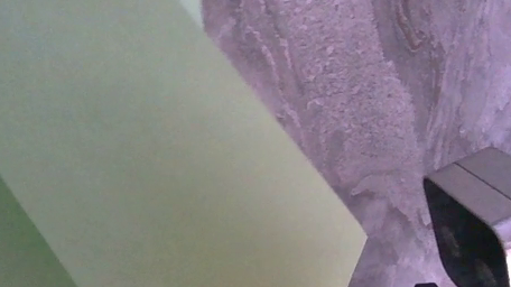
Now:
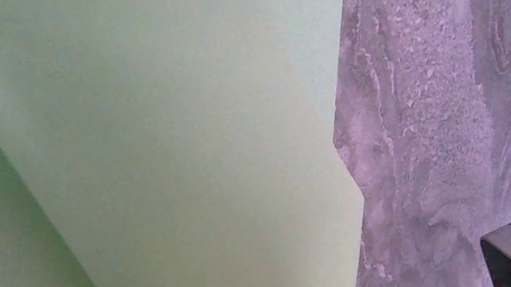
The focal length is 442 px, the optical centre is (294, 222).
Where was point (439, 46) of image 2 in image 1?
[337, 25]
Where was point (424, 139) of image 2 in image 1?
[333, 112]
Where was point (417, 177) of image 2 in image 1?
[330, 148]
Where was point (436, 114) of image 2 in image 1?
[343, 89]
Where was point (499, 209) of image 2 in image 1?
hidden
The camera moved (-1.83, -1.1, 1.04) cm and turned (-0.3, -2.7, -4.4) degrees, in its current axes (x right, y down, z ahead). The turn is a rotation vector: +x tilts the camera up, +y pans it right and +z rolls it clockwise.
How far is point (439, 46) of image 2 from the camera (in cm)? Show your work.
In image 1: (337, 25)
Lens distortion: small
With the camera's turn undone = (337, 25) rotated by (0.3, 2.7, 4.4) degrees = (373, 26)
Parallax in x = 373 - 439 = -66 px
Pixels from centre = 373 - 294 = 79 px
Depth = (focal length * move right - pixels from centre * move ahead) / parallax = (442 * (-1.83) - 79 * 1.04) / (-66) = (-808.86 - 82.16) / (-66) = -891.02 / (-66) = 13.5 cm
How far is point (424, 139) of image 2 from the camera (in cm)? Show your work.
In image 1: (333, 112)
Lens distortion: small
With the camera's turn undone = (333, 112) rotated by (0.3, 2.7, 4.4) degrees = (363, 113)
Parallax in x = 363 - 424 = -61 px
Pixels from centre = 363 - 294 = 69 px
Depth = (focal length * move right - pixels from centre * move ahead) / parallax = (442 * (-1.83) - 69 * 1.04) / (-61) = (-808.86 - 71.76) / (-61) = -880.62 / (-61) = 14.4 cm
